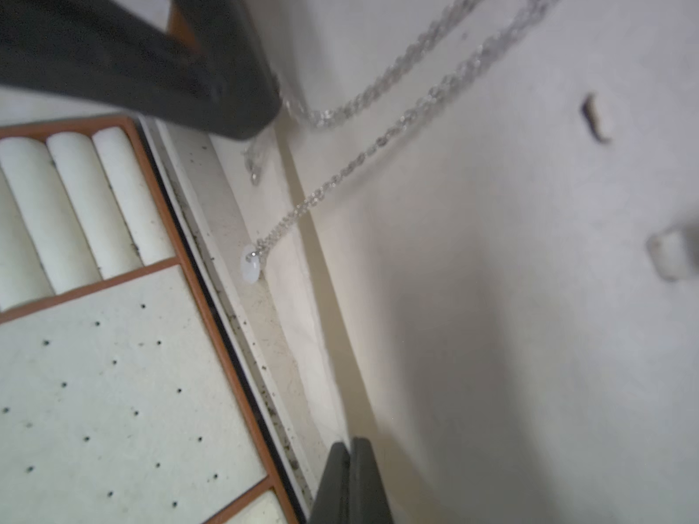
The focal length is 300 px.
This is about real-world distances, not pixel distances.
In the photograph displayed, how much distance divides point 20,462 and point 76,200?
8.7 centimetres

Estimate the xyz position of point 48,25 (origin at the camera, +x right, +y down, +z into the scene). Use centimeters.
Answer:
(-5.8, -4.2, 5.8)

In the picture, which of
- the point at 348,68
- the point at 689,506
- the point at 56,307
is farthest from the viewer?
the point at 56,307

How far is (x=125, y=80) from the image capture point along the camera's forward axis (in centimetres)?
6.4

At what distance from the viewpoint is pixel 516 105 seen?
0.058 meters

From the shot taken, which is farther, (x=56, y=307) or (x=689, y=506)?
(x=56, y=307)

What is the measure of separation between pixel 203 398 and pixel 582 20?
0.478 ft

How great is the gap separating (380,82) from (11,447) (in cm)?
15.1

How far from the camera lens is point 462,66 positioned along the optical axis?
0.063 meters

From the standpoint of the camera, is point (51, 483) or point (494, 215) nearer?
point (494, 215)

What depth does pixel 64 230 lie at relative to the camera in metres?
0.113

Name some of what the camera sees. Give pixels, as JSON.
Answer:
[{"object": "small white bead", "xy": [250, 267]}]

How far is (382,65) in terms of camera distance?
0.075m

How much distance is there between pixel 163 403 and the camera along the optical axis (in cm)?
11.0

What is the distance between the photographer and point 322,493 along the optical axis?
0.221 feet

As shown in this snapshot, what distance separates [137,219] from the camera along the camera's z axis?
0.124m

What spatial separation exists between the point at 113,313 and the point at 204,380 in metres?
0.042

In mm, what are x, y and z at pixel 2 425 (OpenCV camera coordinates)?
(-111, 49, 89)
